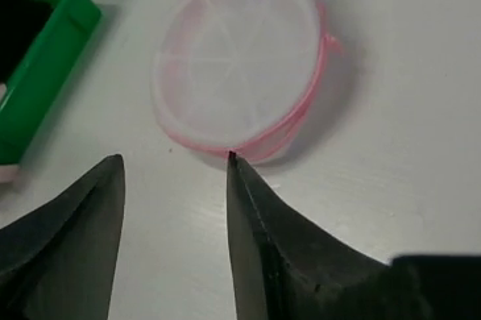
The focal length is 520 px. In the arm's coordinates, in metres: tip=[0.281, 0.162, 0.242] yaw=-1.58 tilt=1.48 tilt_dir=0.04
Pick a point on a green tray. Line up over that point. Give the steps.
Green tray: pixel (33, 86)
Going straight down, the gripper lands at: (379, 315)
Gap right in the picture ~ -0.299 m
Gap up in the picture ~ 0.249 m
Picture right, in the arm's axes = (cos(yaw), sin(yaw)) = (cos(-1.58), sin(-1.58)) = (-0.009, -1.000)
Picture up, in the arm's axes = (-sin(yaw), cos(yaw)) = (1.000, -0.009)
Move = gap right * picture right + gap up * picture up = -0.299 * (-0.009, -1.000) + 0.249 * (1.000, -0.009) = (0.252, 0.297) m
Goal = tip + move = (0.281, 0.162) + (0.252, 0.297) = (0.533, 0.459) m
Length of the move = sqrt(0.252**2 + 0.297**2) = 0.390 m
Lined up already (within 0.02 m)? 0.390 >= 0.02, so no
